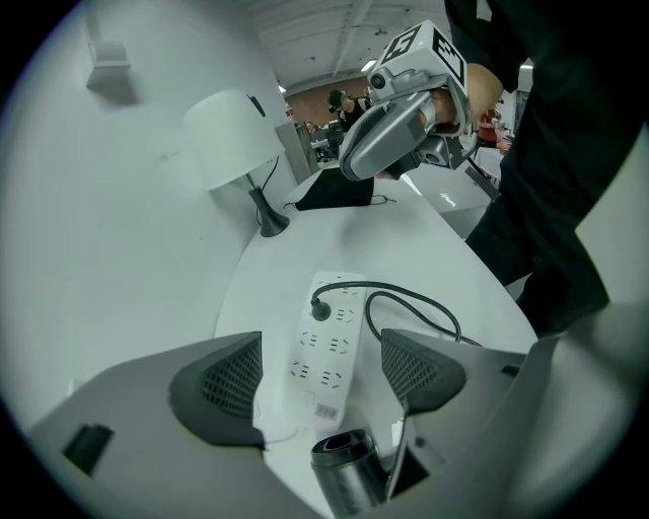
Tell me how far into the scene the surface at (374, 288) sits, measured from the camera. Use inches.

9.7 in.

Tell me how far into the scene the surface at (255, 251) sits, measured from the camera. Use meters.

0.399 m.

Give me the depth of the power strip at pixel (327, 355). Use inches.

7.0 in.

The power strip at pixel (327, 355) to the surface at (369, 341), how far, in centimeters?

6.2 cm.

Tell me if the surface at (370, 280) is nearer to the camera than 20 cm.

No.

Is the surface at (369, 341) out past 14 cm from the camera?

Yes.

